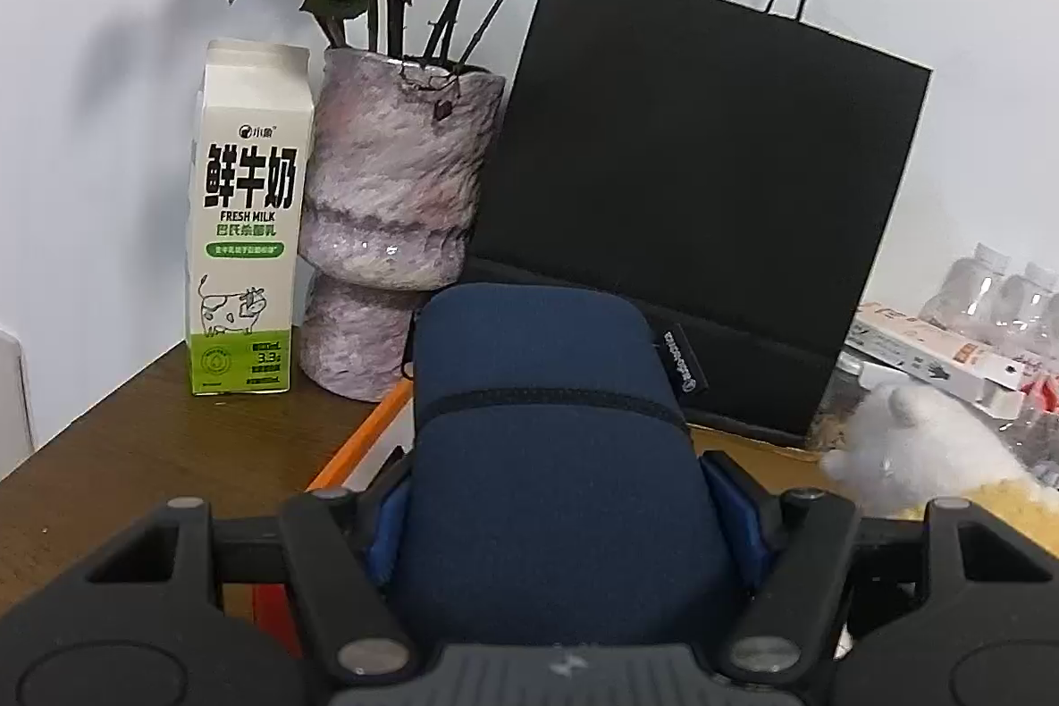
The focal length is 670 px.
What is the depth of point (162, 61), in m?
0.499
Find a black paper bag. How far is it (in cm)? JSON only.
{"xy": [699, 230], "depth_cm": 40.4}
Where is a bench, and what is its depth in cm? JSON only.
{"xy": [82, 469], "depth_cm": 29.6}
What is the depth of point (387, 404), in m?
0.332
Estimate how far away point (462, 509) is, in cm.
11.0
